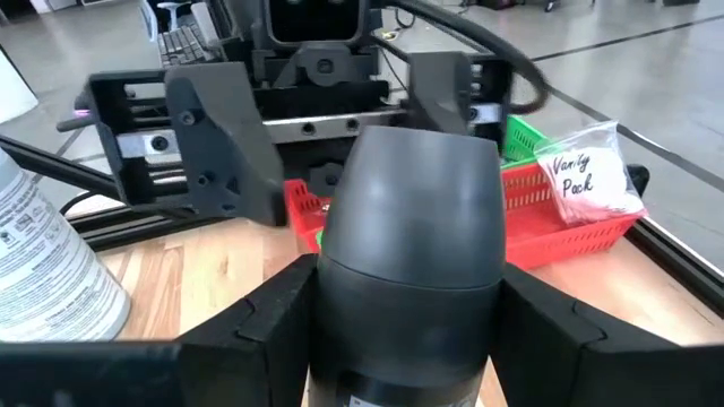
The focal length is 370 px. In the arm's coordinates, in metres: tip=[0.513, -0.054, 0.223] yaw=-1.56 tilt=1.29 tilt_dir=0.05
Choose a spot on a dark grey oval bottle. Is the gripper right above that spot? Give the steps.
Dark grey oval bottle: at (410, 254)
Going straight down, the gripper lands at: (398, 267)
Error right in the picture ≈ 0.003 m
Error up in the picture ≈ -0.025 m, ignoring height (the point only appears above the landing spot because of the viewpoint)
Picture right, in the arm's axes = (cos(yaw), sin(yaw)) = (cos(-1.56), sin(-1.56)) = (0.011, -1.000)
Picture up, in the arm's axes = (-sin(yaw), cos(yaw)) = (1.000, 0.011)
Move = error right × picture right + error up × picture up = 0.003 × (0.011, -1.000) + (-0.025) × (1.000, 0.011) = (-0.025, -0.003) m
New position = tip + move = (0.513, -0.054) + (-0.025, -0.003) = (0.488, -0.057) m
Distance to move = √((-0.025)² + (-0.003)²) = 0.025 m
Lined up (within 0.02 m)? 0.025 ≥ 0.02, so no
